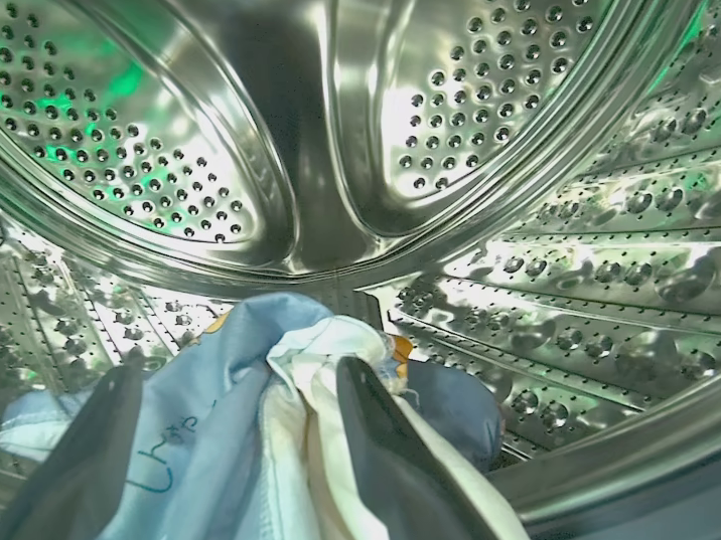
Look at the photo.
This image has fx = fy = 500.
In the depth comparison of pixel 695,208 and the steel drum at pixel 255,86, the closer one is pixel 695,208.
